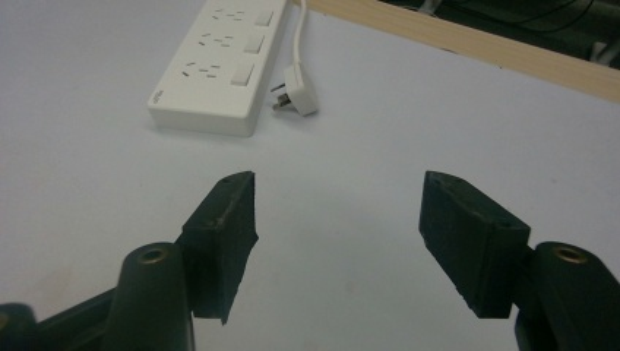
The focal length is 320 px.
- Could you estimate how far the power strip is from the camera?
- Approximately 28 cm.
